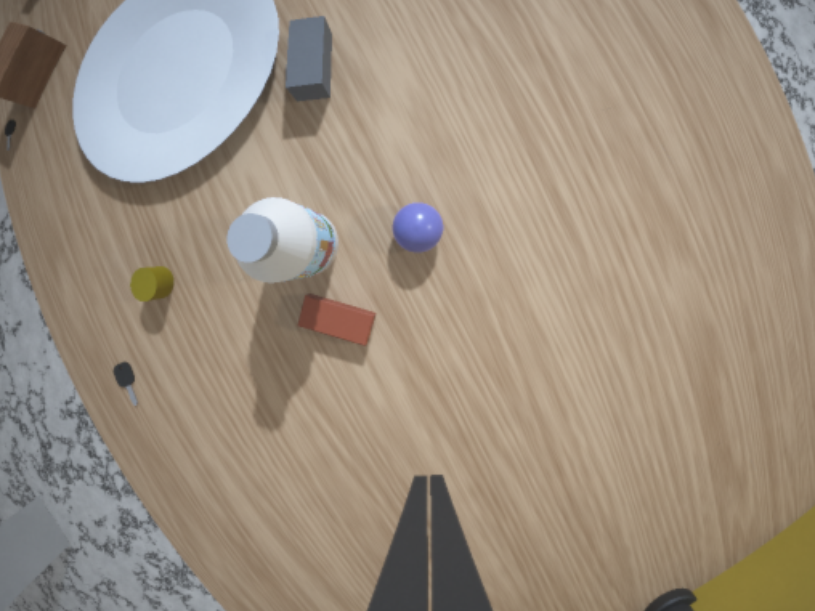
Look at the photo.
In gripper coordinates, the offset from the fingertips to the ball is 0.008 m left, 0.073 m up and 0.224 m forward.
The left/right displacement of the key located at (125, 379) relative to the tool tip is 0.327 m left.
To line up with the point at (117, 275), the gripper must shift left.
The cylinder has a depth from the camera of 0.352 m.
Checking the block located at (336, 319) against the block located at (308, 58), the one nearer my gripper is the block located at (336, 319).
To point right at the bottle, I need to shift 0.093 m left and 0.076 m up.
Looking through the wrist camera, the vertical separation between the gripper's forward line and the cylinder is 0.038 m up.
